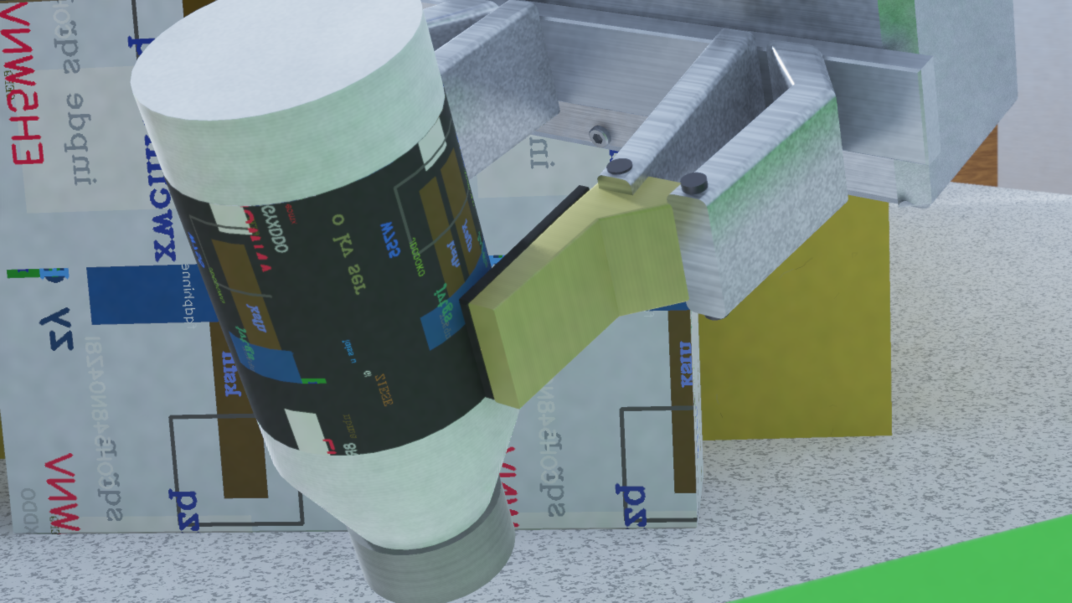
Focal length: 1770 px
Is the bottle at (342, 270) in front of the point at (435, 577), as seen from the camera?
yes
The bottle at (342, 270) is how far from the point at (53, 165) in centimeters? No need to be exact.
31
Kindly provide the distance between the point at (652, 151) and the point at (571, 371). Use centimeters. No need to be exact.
24
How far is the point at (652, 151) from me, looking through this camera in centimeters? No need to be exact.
31
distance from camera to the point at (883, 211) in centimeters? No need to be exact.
63
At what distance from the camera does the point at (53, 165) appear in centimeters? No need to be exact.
55
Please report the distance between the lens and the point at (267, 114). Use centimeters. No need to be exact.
26
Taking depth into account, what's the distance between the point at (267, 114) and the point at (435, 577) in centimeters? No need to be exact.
10
